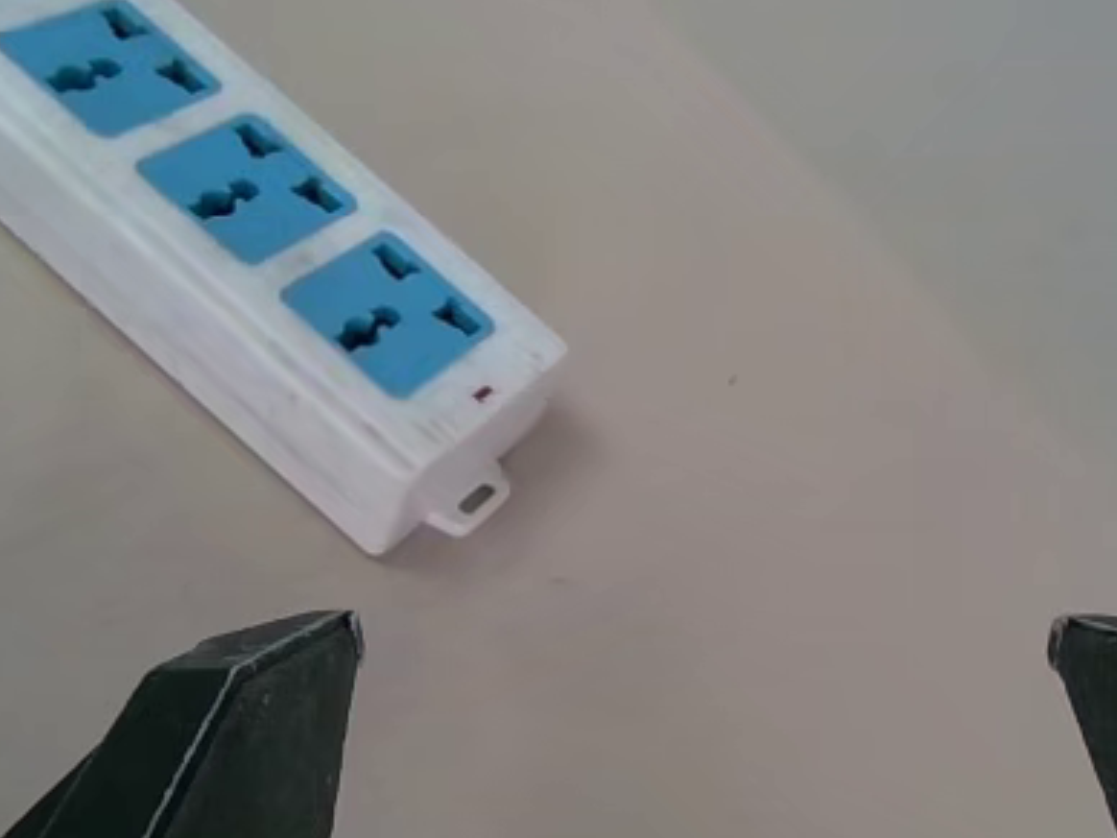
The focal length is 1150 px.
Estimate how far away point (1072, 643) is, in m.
0.100
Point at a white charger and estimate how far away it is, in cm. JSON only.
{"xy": [220, 228], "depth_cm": 22.8}
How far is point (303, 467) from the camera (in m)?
0.239
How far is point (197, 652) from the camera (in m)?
0.081
